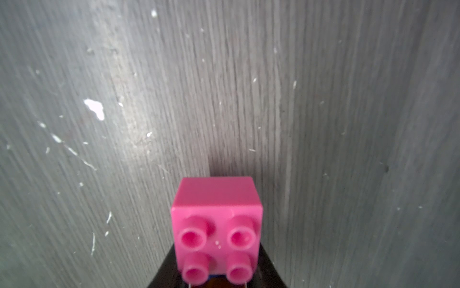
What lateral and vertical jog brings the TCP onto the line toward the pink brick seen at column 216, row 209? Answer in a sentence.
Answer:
In the wrist camera view, aligning the jaws with the pink brick takes a move of 0.003 meters left and 0.044 meters up.
